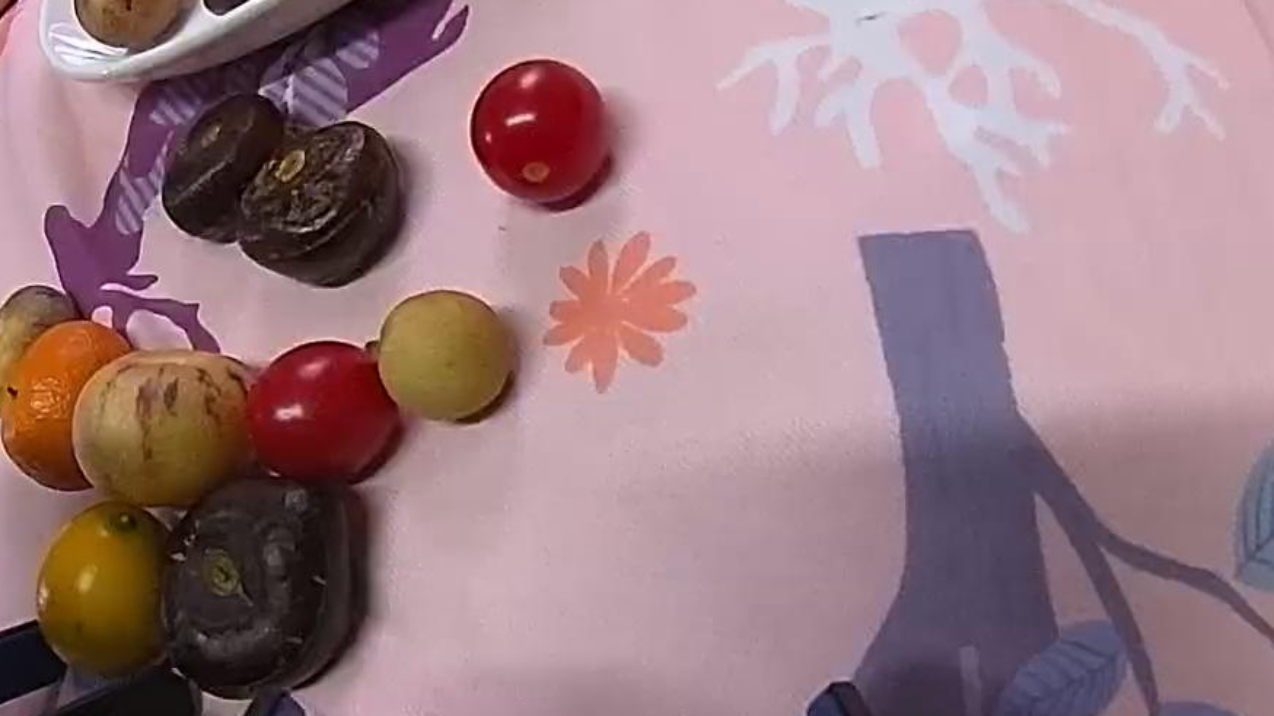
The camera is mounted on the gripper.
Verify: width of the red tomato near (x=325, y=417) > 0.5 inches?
yes

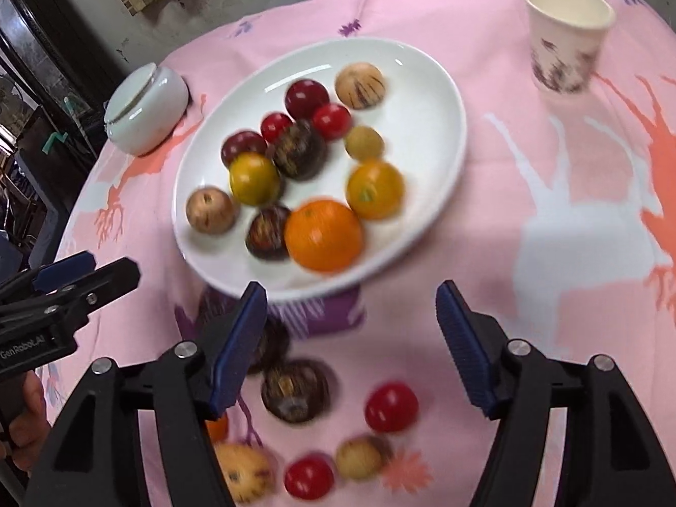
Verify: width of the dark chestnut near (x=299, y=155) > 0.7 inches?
yes

